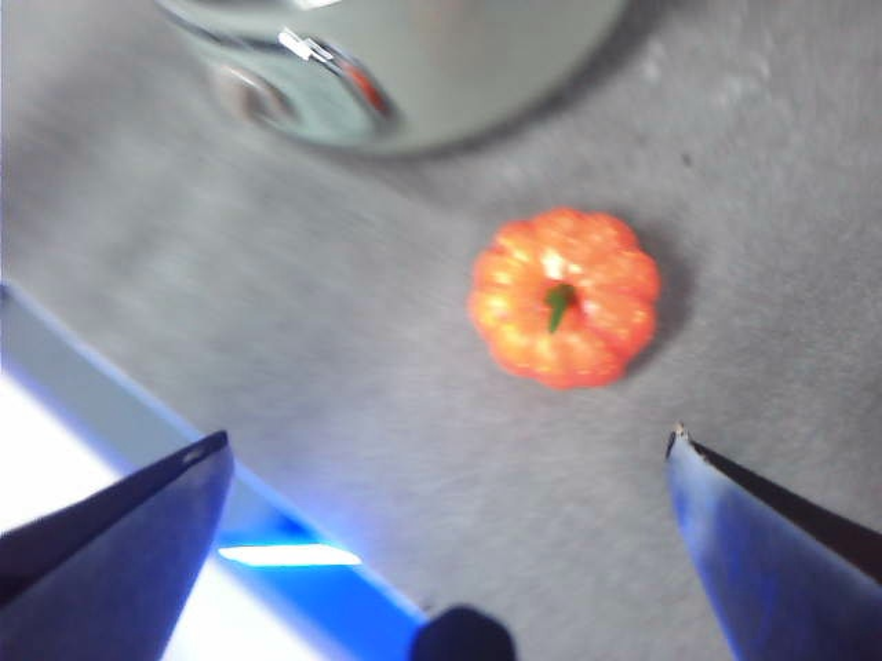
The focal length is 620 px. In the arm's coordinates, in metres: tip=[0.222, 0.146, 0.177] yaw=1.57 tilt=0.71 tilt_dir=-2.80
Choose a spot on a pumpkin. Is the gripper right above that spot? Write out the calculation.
Pumpkin: at (562, 296)
Going straight down, the gripper lands at: (546, 486)
Gap right in the image ≈ 0.016 m
Gap up in the image ≈ 0.073 m
Image right, in the arm's axes = (cos(yaw), sin(yaw)) = (cos(1.57), sin(1.57)) = (0.001, 1.000)
Image up, in the arm's axes = (-sin(yaw), cos(yaw)) = (-1.000, 0.001)
Move = gap right × image right + gap up × image up = 0.016 × (0.001, 1.000) + 0.073 × (-1.000, 0.001) = (-0.073, 0.016) m
Goal = tip + move = (0.222, 0.146) + (-0.073, 0.016) = (0.149, 0.162) m
Distance to move = √((-0.073)² + 0.016²) = 0.075 m
Lined up (within 0.02 m)? 0.075 ≥ 0.02, so no
